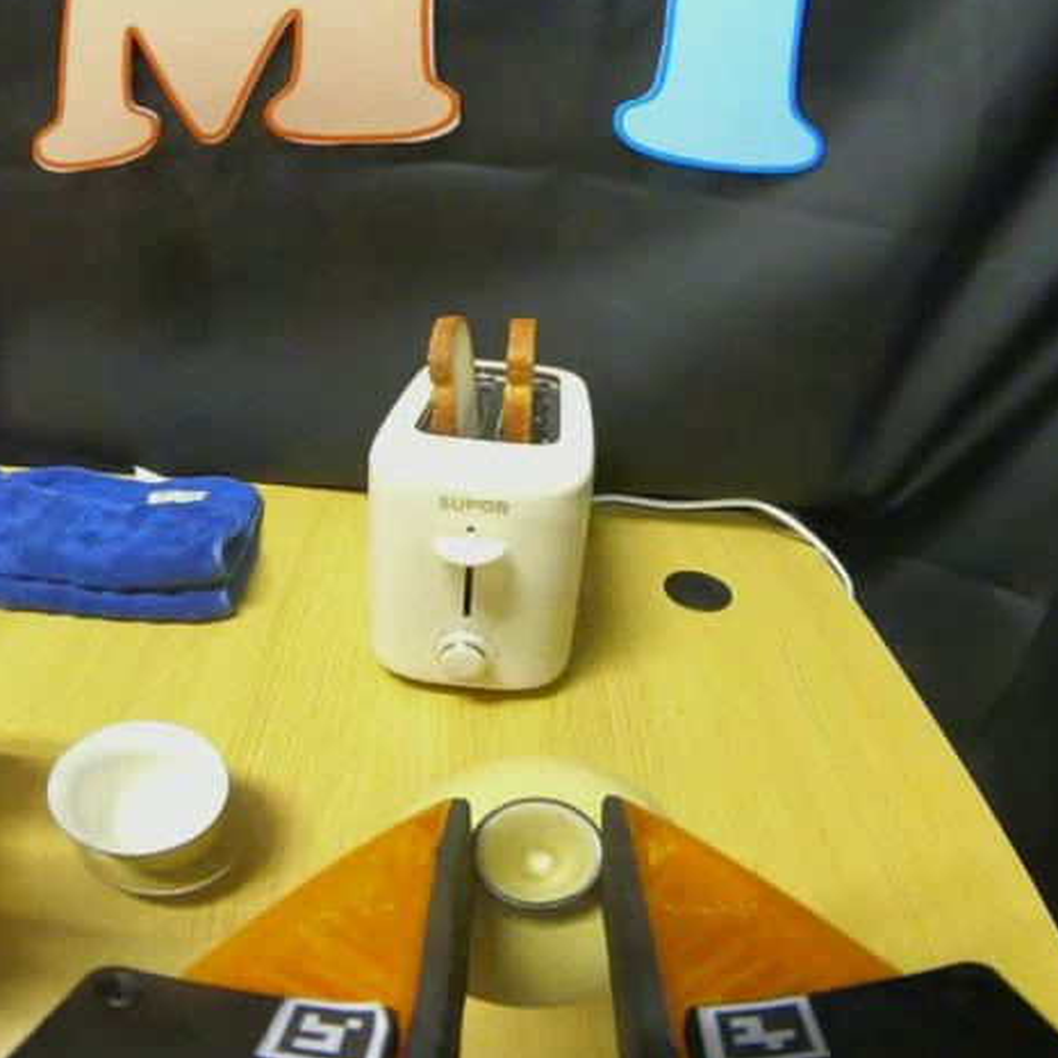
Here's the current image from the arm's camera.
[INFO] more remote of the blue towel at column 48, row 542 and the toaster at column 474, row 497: the blue towel
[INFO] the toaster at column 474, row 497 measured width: 0.115 metres
